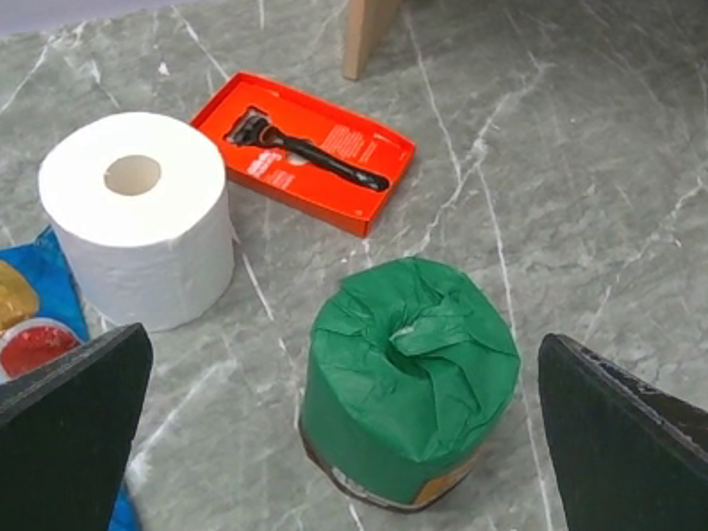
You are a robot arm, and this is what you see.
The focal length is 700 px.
Input: If you rotated this photo by 180 degrees, would the white paper towel roll be the higher of the two, compared with the green canister?
Output: no
Input: If you counted objects on each side of the photo's vertical midline, which side's count, left or right, would leave out the white paper towel roll?
Output: right
Input: Going to the white paper towel roll after the green canister, would the gripper head right or left?
Output: left
Input: With y measured downward from the top of the image, whose center has the higher y number, the white paper towel roll or the green canister?
Output: the green canister
